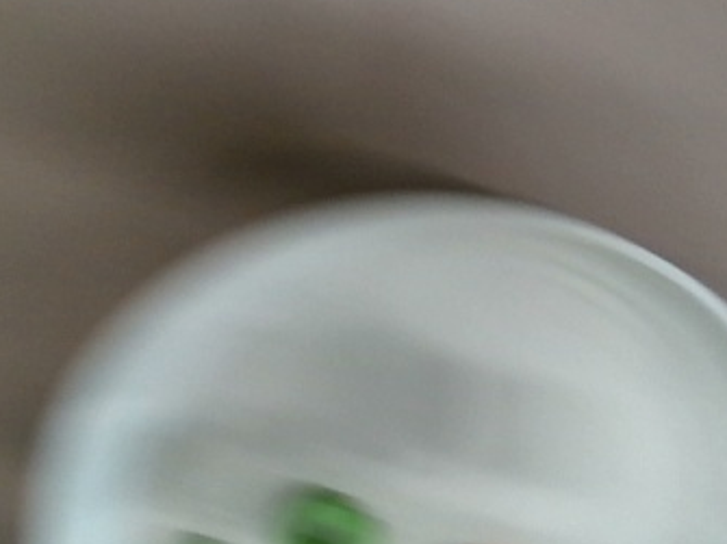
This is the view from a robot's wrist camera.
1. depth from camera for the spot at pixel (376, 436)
approx. 8.8 inches
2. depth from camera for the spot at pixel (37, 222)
approx. 8.1 inches
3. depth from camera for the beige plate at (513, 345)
approx. 8.5 inches
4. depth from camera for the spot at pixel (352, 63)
approx. 7.7 inches
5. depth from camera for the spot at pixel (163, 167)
approx. 8.0 inches
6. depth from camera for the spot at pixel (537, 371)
approx. 8.6 inches
